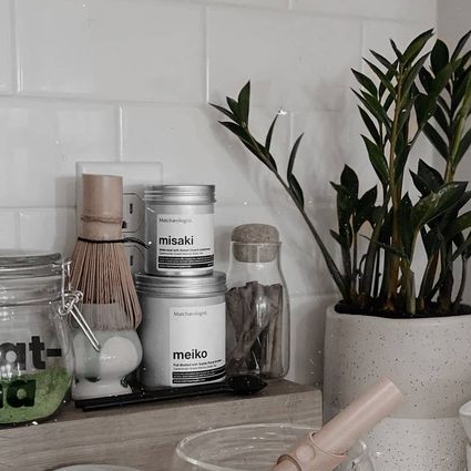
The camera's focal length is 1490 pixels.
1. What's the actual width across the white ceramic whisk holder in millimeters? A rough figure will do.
60 millimeters
